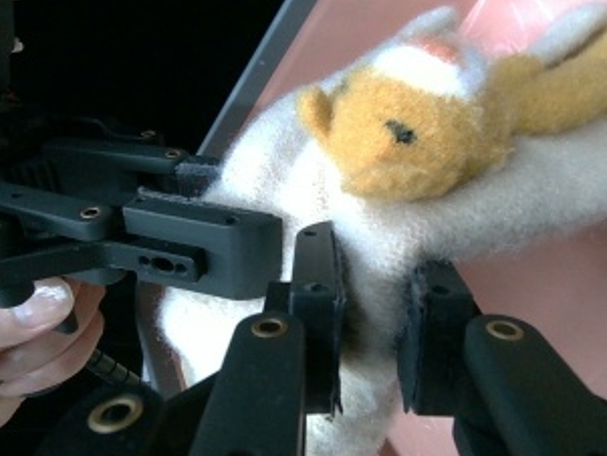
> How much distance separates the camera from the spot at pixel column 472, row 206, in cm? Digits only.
9.5
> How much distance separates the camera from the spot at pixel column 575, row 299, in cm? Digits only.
16.0
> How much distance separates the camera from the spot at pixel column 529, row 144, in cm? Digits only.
11.0
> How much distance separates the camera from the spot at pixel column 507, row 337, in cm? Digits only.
6.5
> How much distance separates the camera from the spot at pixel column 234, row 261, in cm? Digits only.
11.4
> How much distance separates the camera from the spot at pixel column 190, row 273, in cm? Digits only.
11.4
